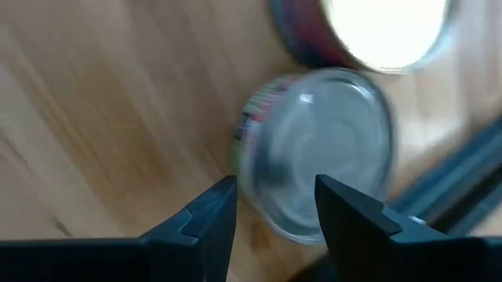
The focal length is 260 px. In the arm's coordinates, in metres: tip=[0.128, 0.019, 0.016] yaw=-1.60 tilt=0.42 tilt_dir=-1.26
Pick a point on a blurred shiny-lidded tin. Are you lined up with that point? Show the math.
Blurred shiny-lidded tin: pixel (314, 149)
Where the gripper would land: (276, 181)
Error right in the picture ≈ 0.020 m
Error up in the picture ≈ 0.014 m
Picture right, in the arm's axes = (cos(yaw), sin(yaw)) = (cos(-1.60), sin(-1.60)) = (-0.029, -1.000)
Picture up, in the arm's axes = (-sin(yaw), cos(yaw)) = (1.000, -0.029)
Move = error right × picture right + error up × picture up = 0.020 × (-0.029, -1.000) + 0.014 × (1.000, -0.029) = (0.013, -0.020) m
Target = tip + move = (0.128, 0.019) + (0.013, -0.020) = (0.141, -0.001) m
Distance to move = √(0.013² + (-0.020)²) = 0.024 m
Lined up (within 0.02 m)? 0.024 ≥ 0.02, so no
